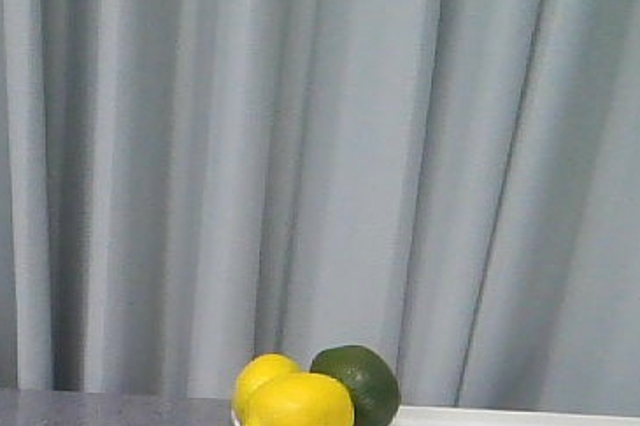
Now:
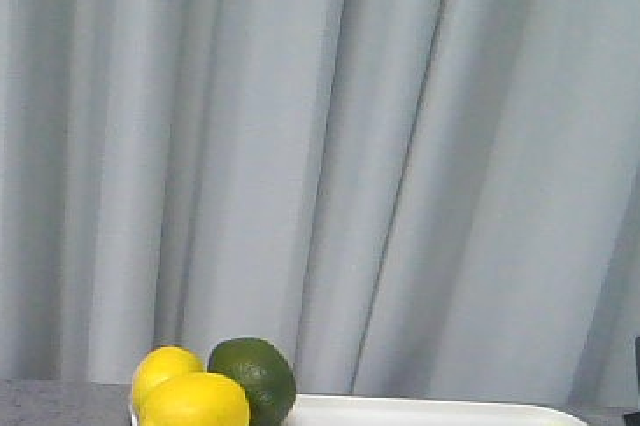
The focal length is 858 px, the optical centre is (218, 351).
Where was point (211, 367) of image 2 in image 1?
[313, 369]
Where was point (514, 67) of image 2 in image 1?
[619, 70]
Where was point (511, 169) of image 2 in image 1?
[619, 174]
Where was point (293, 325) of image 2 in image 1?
[395, 334]
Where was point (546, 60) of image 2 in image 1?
out of view
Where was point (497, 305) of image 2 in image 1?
[609, 316]
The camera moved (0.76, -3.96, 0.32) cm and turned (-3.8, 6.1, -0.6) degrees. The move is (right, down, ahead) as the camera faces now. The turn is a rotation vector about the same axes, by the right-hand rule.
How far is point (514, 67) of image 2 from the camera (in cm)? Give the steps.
Same point in image 1: (619, 70)
Lens distortion: small
Corrected for the turn = (619, 70) rotated by (3.8, -6.1, 0.6) degrees = (524, 23)
Disparity in y = 23 - 67 = -44 px
Pixels from centre = 23 - 351 = -328 px
Depth = (focal length * move down - pixels from centre * move ahead) / disparity = (858 * (-3.96) - (-328) * 0.32) / (-44) = (-3397.68 - (-104.96)) / (-44) = -3292.72 / (-44) = 74.8 cm
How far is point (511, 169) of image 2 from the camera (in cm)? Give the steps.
Same point in image 1: (619, 174)
Lens distortion: small
Corrected for the turn = (619, 174) rotated by (3.8, -6.1, 0.6) degrees = (520, 126)
Disparity in y = 126 - 169 = -43 px
Pixels from centre = 126 - 351 = -225 px
Depth = (focal length * move down - pixels from centre * move ahead) / disparity = (858 * (-3.96) - (-225) * 0.32) / (-43) = (-3397.68 - (-72)) / (-43) = -3325.68 / (-43) = 77.3 cm
